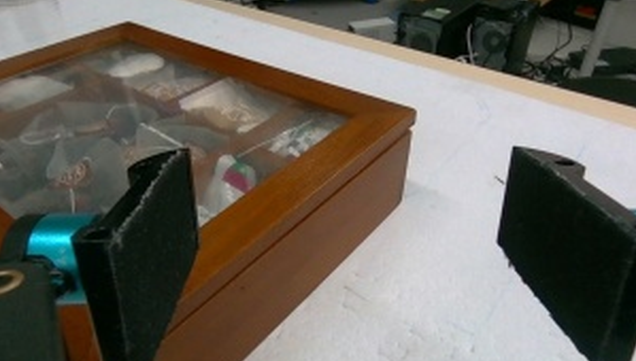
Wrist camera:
I want to know how far the spot at pixel (81, 126) is from the camera. (in mm) Digits only.
=> 255
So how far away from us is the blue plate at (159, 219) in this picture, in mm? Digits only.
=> blue plate not visible
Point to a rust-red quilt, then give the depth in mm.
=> no rust-red quilt in this image
